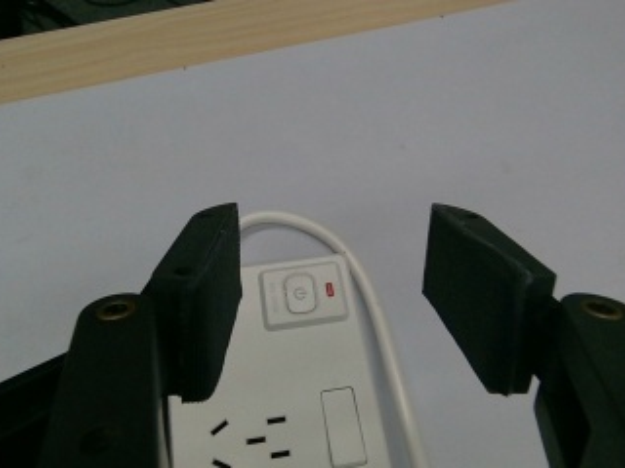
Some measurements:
> Locate the power strip and estimate the distance from the camera (mm). Write 'None' for anything that's not in the picture.
x=301, y=390, 177 mm
